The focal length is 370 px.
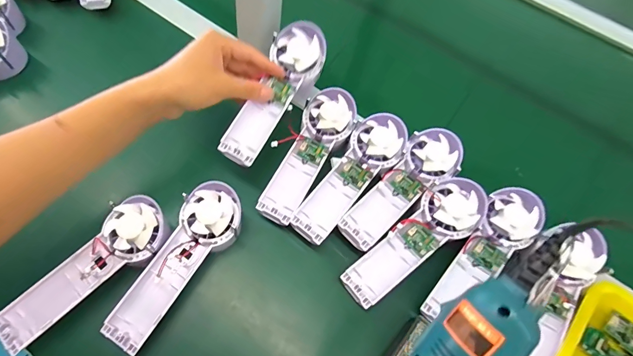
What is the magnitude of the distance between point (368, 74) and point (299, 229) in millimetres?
746

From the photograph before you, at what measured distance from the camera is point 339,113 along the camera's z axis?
17.60 inches

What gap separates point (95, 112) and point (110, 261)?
15.0 centimetres

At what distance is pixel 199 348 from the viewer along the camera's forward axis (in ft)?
1.170

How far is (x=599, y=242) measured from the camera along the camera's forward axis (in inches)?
16.14

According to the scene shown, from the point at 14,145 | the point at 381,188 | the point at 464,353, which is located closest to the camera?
the point at 464,353

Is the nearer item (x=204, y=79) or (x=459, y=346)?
(x=459, y=346)

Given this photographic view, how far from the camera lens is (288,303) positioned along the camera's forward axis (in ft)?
1.249

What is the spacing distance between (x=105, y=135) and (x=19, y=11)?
0.328 meters

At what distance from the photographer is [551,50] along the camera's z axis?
3.205ft

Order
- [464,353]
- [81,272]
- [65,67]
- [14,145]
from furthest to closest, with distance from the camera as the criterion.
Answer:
[65,67]
[81,272]
[14,145]
[464,353]

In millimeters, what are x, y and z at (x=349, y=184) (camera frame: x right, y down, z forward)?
(36, 6, 431)

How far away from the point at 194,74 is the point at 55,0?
33.5cm

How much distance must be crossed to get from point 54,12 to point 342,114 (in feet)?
1.457

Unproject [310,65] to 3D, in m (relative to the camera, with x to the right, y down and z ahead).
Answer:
(-0.009, -0.130, 0.420)

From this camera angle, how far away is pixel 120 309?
336 mm

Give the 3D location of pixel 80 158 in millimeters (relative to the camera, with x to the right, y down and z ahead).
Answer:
(-211, -18, 307)

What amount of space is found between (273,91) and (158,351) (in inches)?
11.56

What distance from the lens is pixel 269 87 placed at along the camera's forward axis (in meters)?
0.404

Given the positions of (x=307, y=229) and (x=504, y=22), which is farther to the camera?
(x=504, y=22)

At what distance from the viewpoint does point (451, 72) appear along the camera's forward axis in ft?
3.532

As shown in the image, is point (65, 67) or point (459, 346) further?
point (65, 67)

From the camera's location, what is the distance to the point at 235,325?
0.368 m
